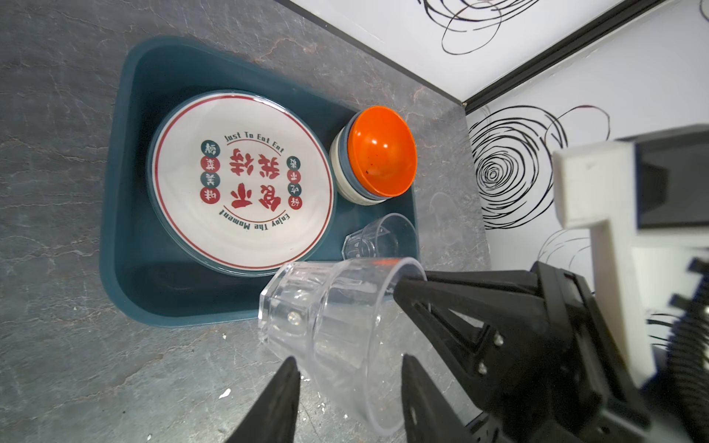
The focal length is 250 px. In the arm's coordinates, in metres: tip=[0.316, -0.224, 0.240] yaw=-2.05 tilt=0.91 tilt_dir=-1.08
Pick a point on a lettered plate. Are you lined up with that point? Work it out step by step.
Lettered plate: pixel (242, 180)
Going straight down, the gripper lands at: (305, 350)
Offset right in the image ≈ -0.004 m
Offset up in the image ≈ 0.144 m
Image right, in the arm's axes = (cos(yaw), sin(yaw)) = (cos(-2.05), sin(-2.05)) = (-0.461, -0.887)
Image up, in the arm's axes = (-sin(yaw), cos(yaw)) = (0.887, -0.461)
Move = offset right · image right + offset up · image up = -0.004 · (-0.461, -0.887) + 0.144 · (0.887, -0.461) = (0.130, -0.063) m
Target = tip + move = (0.316, -0.224) + (0.130, -0.063) = (0.446, -0.287) m
Distance to move = √(0.130² + (-0.063)²) = 0.144 m
Lined up (within 0.02 m)? 0.144 ≥ 0.02, so no
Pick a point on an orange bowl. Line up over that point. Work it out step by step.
Orange bowl: pixel (383, 153)
Going straight down, the gripper lands at: (305, 350)
Offset right in the image ≈ 0.173 m
Offset up in the image ≈ 0.209 m
Image right, in the arm's axes = (cos(yaw), sin(yaw)) = (cos(-2.05), sin(-2.05)) = (-0.461, -0.887)
Image up, in the arm's axes = (-sin(yaw), cos(yaw)) = (0.887, -0.461)
Move = offset right · image right + offset up · image up = 0.173 · (-0.461, -0.887) + 0.209 · (0.887, -0.461) = (0.106, -0.250) m
Target = tip + move = (0.316, -0.224) + (0.106, -0.250) = (0.422, -0.474) m
Distance to move = √(0.106² + (-0.250)²) = 0.272 m
Lined up before the move (within 0.02 m)? 0.272 ≥ 0.02, so no
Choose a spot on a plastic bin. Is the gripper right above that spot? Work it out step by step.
Plastic bin: pixel (119, 214)
Going straight down, the gripper lands at: (305, 350)
Offset right in the image ≈ -0.095 m
Offset up in the image ≈ 0.081 m
Image right, in the arm's axes = (cos(yaw), sin(yaw)) = (cos(-2.05), sin(-2.05)) = (-0.461, -0.887)
Image up, in the arm's axes = (-sin(yaw), cos(yaw)) = (0.887, -0.461)
Move = offset right · image right + offset up · image up = -0.095 · (-0.461, -0.887) + 0.081 · (0.887, -0.461) = (0.116, 0.047) m
Target = tip + move = (0.316, -0.224) + (0.116, 0.047) = (0.432, -0.177) m
Distance to move = √(0.116² + 0.047²) = 0.125 m
Lined up (within 0.02 m)? 0.125 ≥ 0.02, so no
